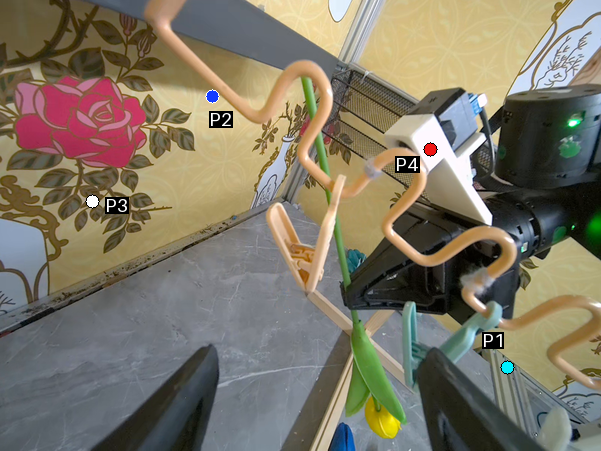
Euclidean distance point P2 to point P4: 392 mm
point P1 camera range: 661 mm
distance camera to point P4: 117 mm
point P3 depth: 357 mm
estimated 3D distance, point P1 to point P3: 978 mm
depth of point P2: 410 mm
